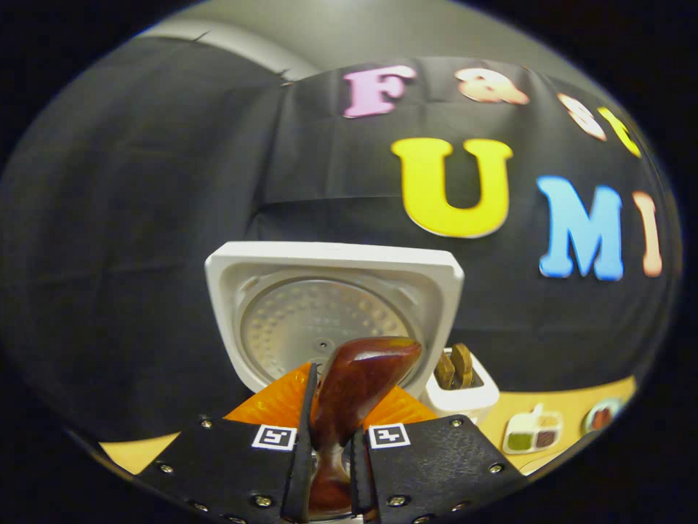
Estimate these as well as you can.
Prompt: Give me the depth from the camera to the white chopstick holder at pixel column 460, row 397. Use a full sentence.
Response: Along the camera's viewing axis, the white chopstick holder at pixel column 460, row 397 is 25.1 cm out.

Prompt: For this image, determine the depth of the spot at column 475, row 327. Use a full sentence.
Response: The camera sees the spot at column 475, row 327 at a depth of 52.5 cm.

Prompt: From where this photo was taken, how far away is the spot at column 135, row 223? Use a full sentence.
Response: Measured from the camera, the spot at column 135, row 223 is 51.2 cm away.

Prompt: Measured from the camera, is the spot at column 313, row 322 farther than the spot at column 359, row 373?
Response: Yes.

